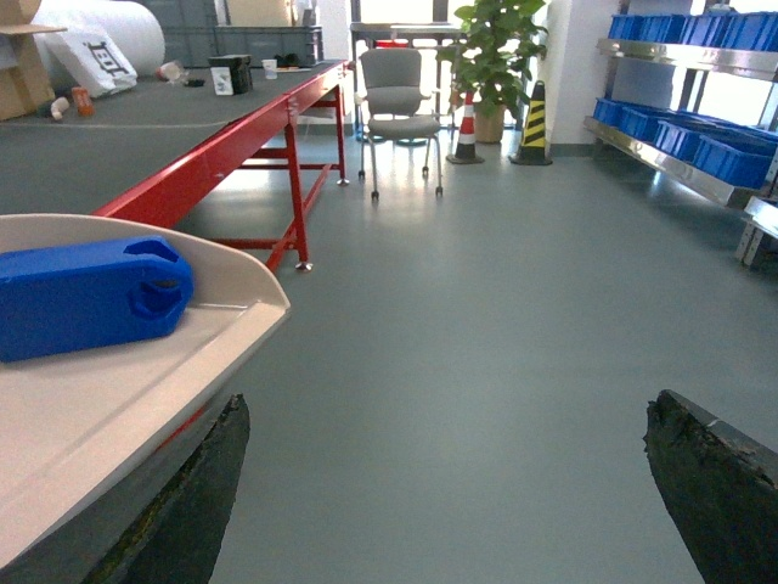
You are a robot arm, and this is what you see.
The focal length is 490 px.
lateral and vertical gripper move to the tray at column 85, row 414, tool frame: 0.15 meters left, 0.08 meters down
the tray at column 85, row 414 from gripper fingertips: 0.19 meters
